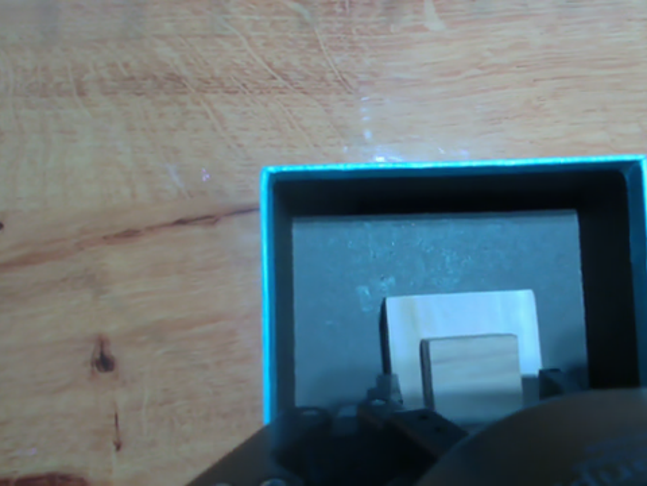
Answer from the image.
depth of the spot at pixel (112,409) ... 304 millimeters.
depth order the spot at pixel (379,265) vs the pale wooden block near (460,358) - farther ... The spot at pixel (379,265).
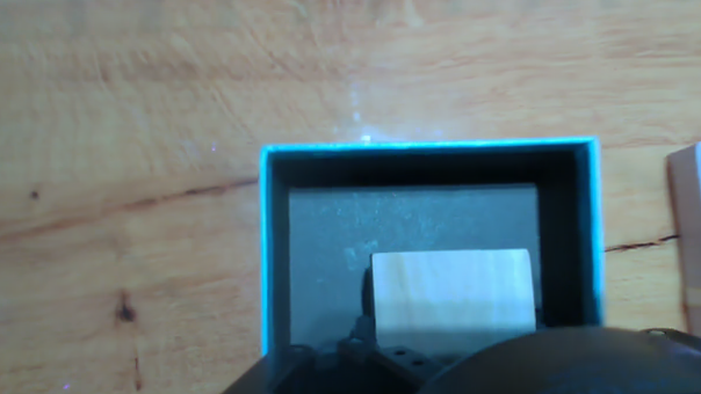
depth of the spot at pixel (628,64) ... 309 millimeters.
